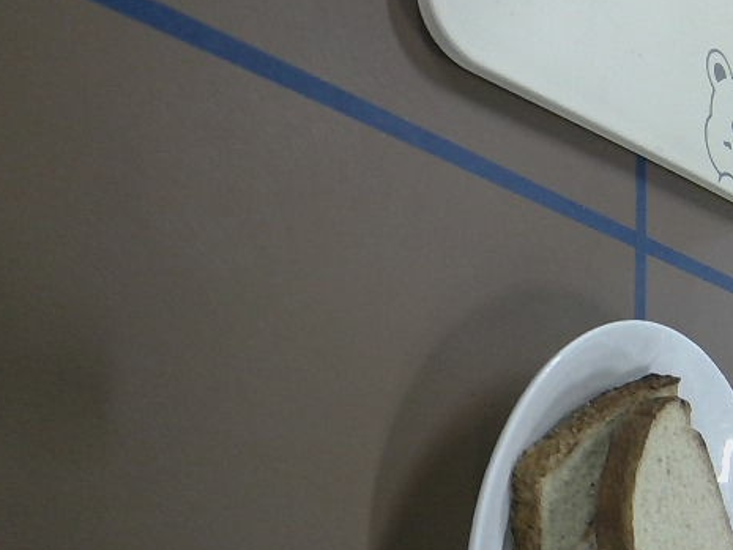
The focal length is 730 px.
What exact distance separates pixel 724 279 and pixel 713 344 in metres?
0.046

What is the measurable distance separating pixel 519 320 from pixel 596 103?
13.9 cm

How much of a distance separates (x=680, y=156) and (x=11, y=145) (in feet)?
1.196

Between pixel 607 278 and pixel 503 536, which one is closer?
pixel 503 536

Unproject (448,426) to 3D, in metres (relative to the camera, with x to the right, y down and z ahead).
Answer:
(0.033, 0.061, 0.293)

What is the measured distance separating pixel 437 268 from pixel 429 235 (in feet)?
0.046

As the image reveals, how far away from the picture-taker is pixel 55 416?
0.682 feet

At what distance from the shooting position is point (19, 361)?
8.07 inches

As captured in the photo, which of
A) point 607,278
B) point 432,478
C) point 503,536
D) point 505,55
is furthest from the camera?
point 607,278

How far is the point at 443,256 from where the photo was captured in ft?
1.004

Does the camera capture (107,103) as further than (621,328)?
No

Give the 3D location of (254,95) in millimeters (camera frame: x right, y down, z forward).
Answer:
(-39, -63, 263)

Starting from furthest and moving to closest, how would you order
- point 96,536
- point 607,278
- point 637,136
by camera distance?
point 637,136
point 607,278
point 96,536

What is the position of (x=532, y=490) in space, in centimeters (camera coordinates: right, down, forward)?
(6.0, 7.8, 26.0)

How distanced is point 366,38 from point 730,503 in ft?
0.951

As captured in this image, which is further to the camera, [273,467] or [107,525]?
[273,467]

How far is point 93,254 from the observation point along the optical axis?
0.727ft

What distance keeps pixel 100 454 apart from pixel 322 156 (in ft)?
0.426

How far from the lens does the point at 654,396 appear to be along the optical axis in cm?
30.2

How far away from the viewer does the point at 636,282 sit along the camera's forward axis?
389 mm

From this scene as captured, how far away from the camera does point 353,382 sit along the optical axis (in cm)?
26.9

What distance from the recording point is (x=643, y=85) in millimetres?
420

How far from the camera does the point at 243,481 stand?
9.34 inches
